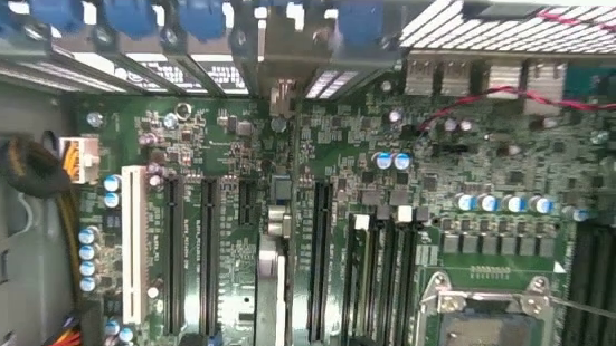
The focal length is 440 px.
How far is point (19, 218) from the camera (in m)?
0.204
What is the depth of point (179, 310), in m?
0.250
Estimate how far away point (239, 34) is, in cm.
12.6
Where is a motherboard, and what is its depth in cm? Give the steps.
Position in the image: (441, 279)
Edge pixels: (82, 287), (570, 263)
Size in the image = √((570 − 82)² + (287 − 263)²) = 489 px
Actual size ≈ 27.2 cm
Depth = focal length × actual size / size in the image = 440 × 27.2 / 489 = 24.5 cm
